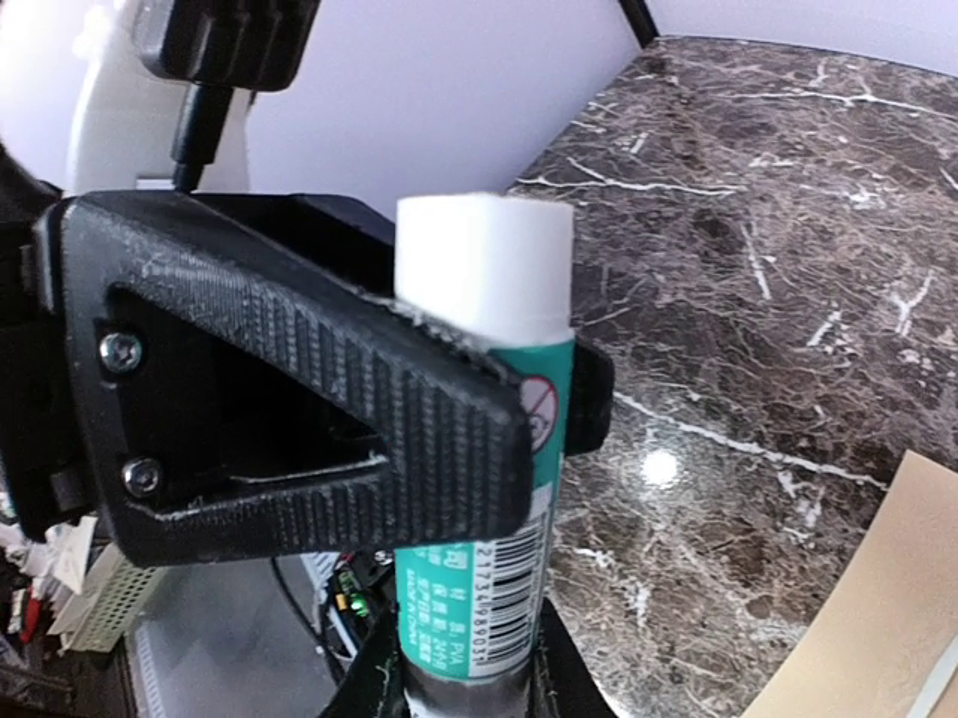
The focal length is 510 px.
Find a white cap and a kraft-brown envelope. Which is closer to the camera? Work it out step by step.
White cap: pixel (484, 261), depth ≈ 5.4 cm
Kraft-brown envelope: pixel (862, 661), depth ≈ 19.4 cm
Compare the depths: 5.4 < 19.4
Answer: white cap
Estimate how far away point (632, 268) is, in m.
0.45
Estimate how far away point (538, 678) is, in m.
0.06
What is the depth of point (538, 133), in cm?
65.4
